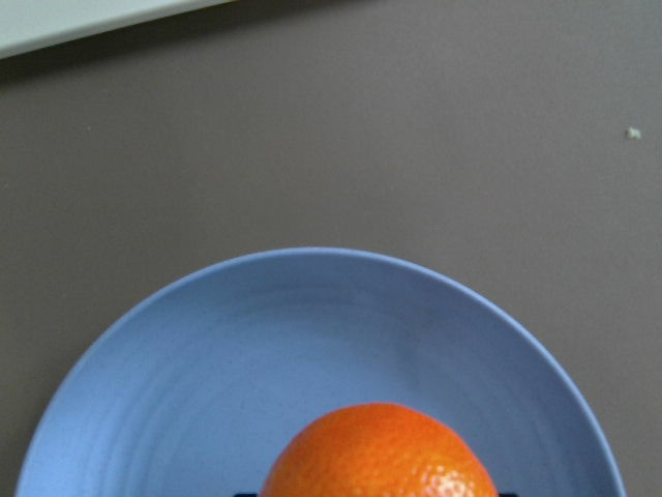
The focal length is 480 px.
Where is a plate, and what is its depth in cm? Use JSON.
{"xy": [208, 393], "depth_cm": 19.9}
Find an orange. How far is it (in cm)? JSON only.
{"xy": [380, 456], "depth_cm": 12.1}
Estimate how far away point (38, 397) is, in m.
0.209
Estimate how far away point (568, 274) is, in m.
0.207
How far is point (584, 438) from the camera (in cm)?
17.9
